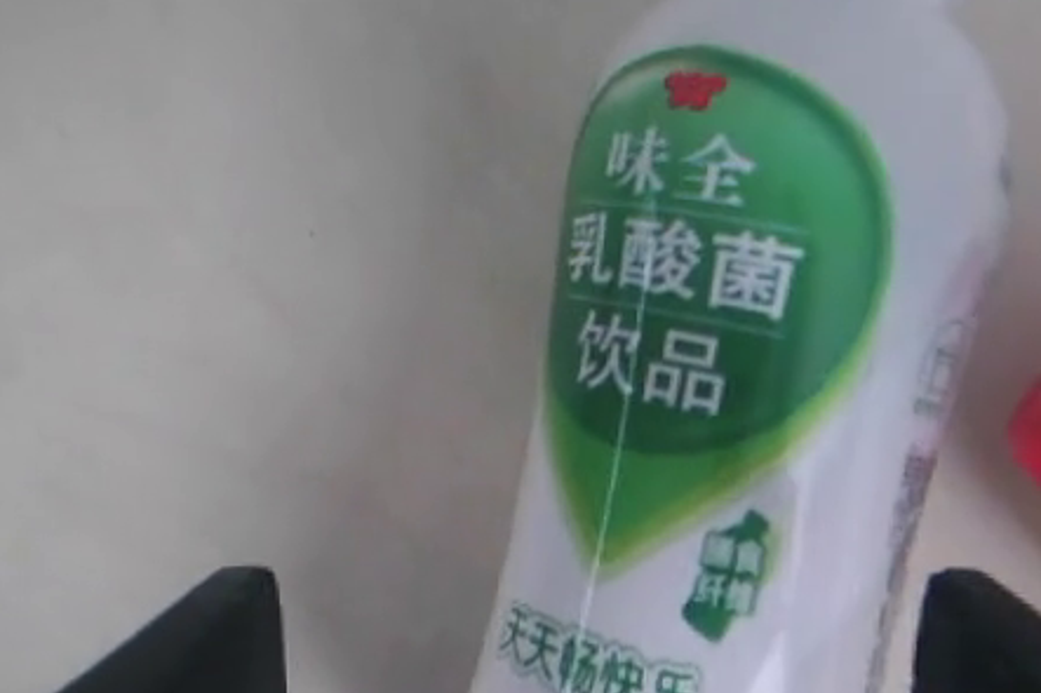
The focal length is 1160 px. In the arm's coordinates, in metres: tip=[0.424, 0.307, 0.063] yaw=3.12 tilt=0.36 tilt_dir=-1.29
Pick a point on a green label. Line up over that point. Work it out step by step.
Green label: at (722, 400)
Spot straight below the gripper: (608, 587)
Offset right in the picture ≈ 0.013 m
Offset up in the picture ≈ 0.024 m
Picture right, in the arm's axes = (cos(yaw), sin(yaw)) = (cos(3.12), sin(3.12)) = (-1.000, 0.022)
Picture up, in the arm's axes = (-sin(yaw), cos(yaw)) = (-0.022, -1.000)
Move = offset right × picture right + offset up × picture up = 0.013 × (-1.000, 0.022) + 0.024 × (-0.022, -1.000) = (-0.014, -0.024) m
New position = tip + move = (0.424, 0.307) + (-0.014, -0.024) = (0.410, 0.283) m
Distance to move = √((-0.014)² + (-0.024)²) = 0.028 m
Already lined up (within 0.02 m)? 0.028 ≥ 0.02, so no
